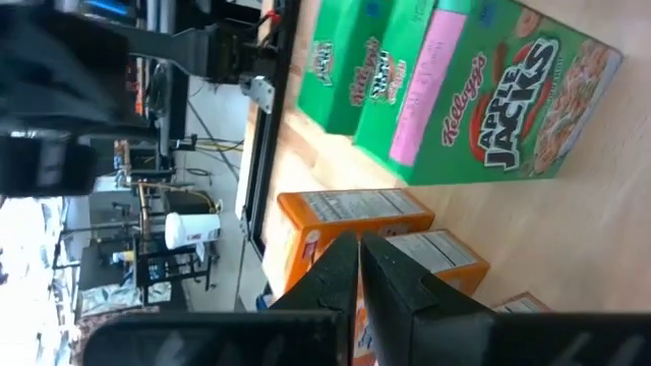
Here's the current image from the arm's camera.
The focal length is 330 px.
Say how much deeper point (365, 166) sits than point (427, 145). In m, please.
0.288

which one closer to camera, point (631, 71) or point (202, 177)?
point (631, 71)

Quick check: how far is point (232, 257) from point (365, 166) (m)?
3.765

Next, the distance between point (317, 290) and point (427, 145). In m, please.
0.080

